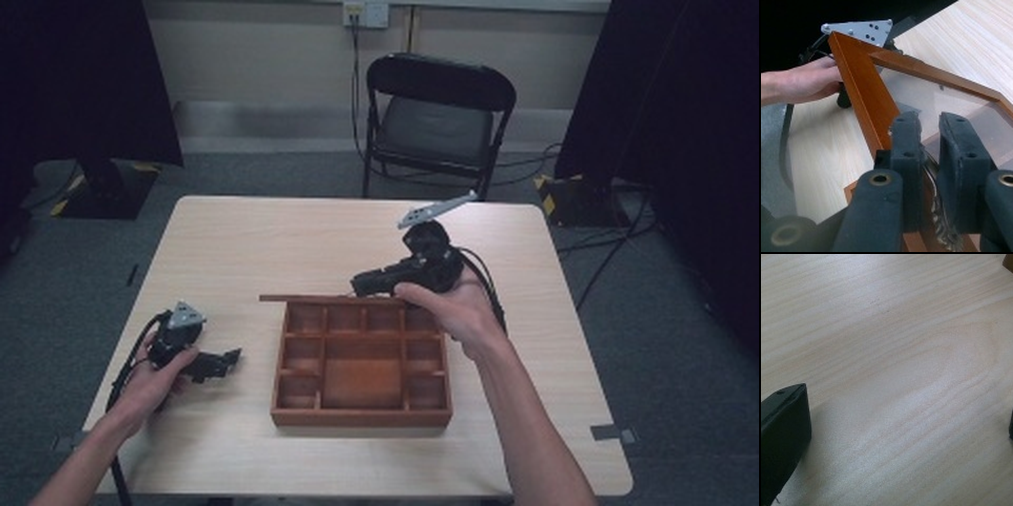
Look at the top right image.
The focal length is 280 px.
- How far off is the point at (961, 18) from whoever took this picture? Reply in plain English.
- The point at (961, 18) sits 48.9 cm from the camera.
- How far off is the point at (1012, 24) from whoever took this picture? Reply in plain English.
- The point at (1012, 24) sits 42.7 cm from the camera.
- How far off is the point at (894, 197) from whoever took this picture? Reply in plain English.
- The point at (894, 197) sits 6.7 cm from the camera.
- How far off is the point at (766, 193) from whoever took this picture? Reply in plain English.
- The point at (766, 193) sits 140.5 cm from the camera.
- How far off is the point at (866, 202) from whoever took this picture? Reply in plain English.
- The point at (866, 202) sits 6.5 cm from the camera.
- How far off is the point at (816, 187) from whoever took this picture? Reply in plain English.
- The point at (816, 187) sits 40.2 cm from the camera.
